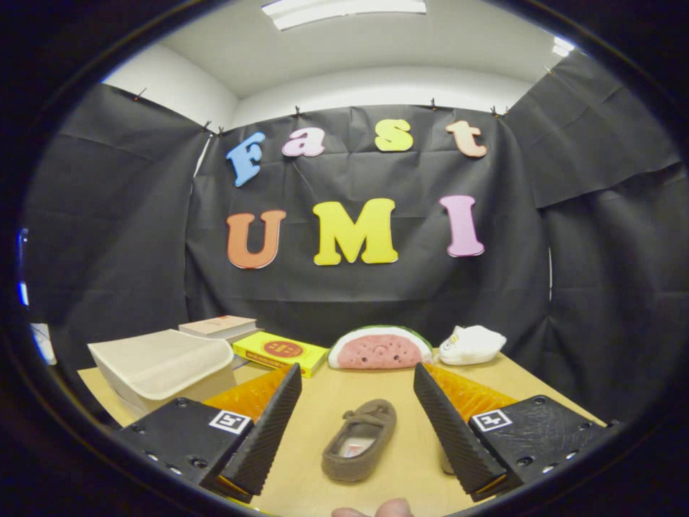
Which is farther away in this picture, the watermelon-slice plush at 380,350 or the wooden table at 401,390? watermelon-slice plush
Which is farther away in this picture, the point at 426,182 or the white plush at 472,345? point at 426,182
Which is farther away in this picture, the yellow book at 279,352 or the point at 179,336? yellow book at 279,352
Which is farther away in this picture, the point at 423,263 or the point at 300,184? point at 300,184
